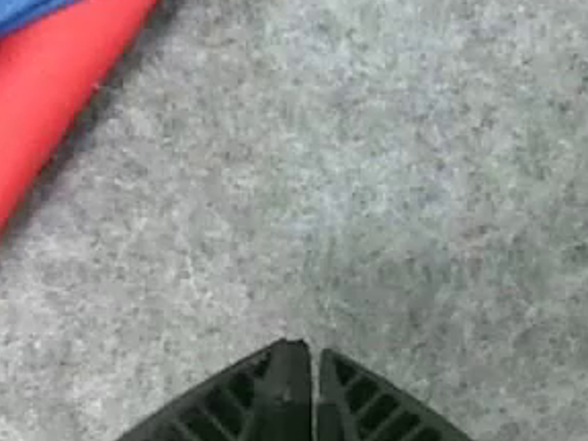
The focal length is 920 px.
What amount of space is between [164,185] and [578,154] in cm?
9.0

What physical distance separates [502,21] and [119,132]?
8.7cm

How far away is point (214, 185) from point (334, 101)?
0.032 metres

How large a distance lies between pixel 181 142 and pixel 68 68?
0.028 m

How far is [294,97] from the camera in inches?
7.90

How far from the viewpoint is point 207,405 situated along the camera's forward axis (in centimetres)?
12.8

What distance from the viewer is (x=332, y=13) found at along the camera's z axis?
20.1cm

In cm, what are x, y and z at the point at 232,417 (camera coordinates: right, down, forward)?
(-0.8, 2.7, 12.8)

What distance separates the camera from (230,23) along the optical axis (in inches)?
7.99

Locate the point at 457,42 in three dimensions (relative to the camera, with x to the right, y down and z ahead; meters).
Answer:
(0.036, -0.039, 0.200)

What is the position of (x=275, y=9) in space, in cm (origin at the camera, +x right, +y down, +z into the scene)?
(-0.4, -4.6, 20.2)

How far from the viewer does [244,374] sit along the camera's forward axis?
0.433ft

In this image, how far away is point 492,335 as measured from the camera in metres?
0.196

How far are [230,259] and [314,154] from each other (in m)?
0.029

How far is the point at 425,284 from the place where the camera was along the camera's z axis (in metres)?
0.197

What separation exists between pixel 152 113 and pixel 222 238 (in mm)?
31

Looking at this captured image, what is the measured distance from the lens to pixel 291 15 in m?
0.202

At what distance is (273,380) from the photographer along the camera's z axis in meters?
0.131
